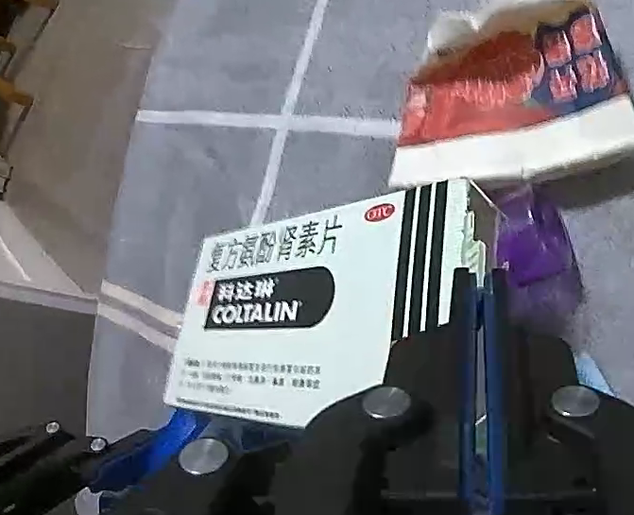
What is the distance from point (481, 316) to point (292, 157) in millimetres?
192

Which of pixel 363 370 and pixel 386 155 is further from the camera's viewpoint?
pixel 386 155

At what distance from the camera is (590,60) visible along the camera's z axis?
0.172 m

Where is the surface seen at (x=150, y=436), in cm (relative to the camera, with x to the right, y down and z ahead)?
(-7.6, 7.9, 24.2)

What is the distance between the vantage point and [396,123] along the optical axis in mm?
248

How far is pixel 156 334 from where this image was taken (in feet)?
1.123

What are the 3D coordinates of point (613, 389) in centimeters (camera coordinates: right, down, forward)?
(9.6, 4.8, 17.5)

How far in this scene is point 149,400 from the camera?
1.119 feet

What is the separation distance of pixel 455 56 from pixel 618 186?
3.07 inches

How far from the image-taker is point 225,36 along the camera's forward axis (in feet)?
1.123

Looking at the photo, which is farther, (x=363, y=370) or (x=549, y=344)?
(x=363, y=370)

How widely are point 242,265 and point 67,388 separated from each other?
15.58 inches

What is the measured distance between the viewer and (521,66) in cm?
19.3

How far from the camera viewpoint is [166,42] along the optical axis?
38.6 centimetres

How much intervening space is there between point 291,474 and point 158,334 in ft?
0.931

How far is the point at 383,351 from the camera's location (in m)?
0.152

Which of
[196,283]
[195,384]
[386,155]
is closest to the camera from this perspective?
[195,384]

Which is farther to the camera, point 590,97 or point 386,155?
point 386,155

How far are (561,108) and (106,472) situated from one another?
232mm

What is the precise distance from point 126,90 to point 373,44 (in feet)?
2.497

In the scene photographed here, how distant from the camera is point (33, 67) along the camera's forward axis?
1.311 metres

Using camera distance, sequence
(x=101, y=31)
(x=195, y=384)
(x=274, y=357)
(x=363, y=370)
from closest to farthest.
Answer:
1. (x=363, y=370)
2. (x=274, y=357)
3. (x=195, y=384)
4. (x=101, y=31)

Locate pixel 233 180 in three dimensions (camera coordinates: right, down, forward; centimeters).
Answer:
(-4.6, -4.0, 31.4)
